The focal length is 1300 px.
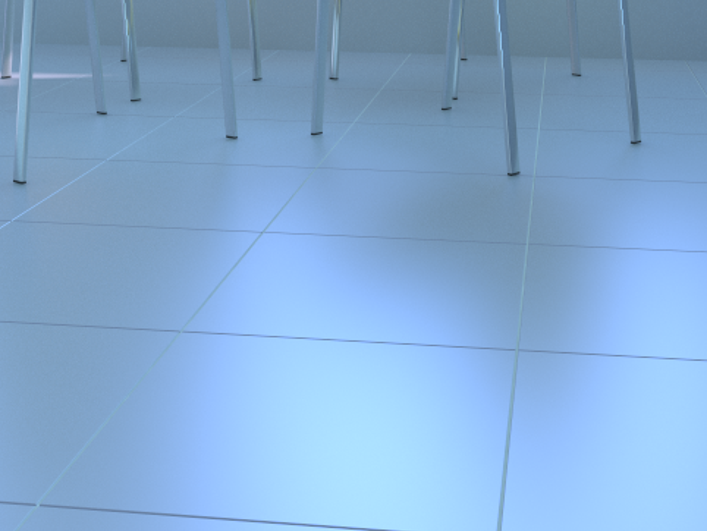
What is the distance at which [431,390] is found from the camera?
123 cm

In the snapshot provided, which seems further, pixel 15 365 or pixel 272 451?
pixel 15 365

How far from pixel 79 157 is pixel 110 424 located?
3.61ft

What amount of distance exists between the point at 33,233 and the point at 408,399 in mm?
731

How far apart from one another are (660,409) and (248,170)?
1.05 metres

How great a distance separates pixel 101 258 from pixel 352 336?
417 mm

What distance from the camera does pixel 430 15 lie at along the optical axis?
335 centimetres

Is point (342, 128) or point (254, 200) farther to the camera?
point (342, 128)

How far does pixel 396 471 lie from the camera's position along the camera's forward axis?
1067 millimetres

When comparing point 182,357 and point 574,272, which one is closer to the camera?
point 182,357

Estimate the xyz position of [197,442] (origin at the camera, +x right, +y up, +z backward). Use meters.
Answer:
(-0.13, -0.15, -1.12)

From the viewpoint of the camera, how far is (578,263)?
161 cm

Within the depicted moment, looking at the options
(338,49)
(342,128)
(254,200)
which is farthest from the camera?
(338,49)

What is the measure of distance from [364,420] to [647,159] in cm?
117

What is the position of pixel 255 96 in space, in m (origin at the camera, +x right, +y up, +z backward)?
(-0.21, 0.36, -2.76)

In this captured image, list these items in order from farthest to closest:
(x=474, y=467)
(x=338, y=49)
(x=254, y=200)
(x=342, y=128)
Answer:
(x=338, y=49), (x=342, y=128), (x=254, y=200), (x=474, y=467)

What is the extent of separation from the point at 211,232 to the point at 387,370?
1.77 ft

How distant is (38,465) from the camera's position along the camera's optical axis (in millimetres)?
1079

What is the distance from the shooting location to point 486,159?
85.8 inches

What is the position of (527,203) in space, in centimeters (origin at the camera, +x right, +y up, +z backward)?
(25, 9, -190)

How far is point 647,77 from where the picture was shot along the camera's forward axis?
3027mm

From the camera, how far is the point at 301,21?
3410mm

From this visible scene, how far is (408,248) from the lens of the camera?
1674mm
